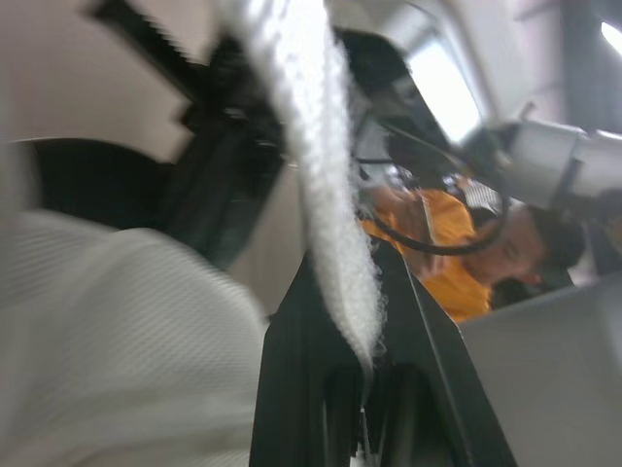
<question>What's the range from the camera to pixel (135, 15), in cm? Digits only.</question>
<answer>12.3</answer>
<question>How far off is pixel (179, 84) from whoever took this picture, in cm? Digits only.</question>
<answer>13.2</answer>
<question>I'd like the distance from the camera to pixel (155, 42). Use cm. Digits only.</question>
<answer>12.6</answer>
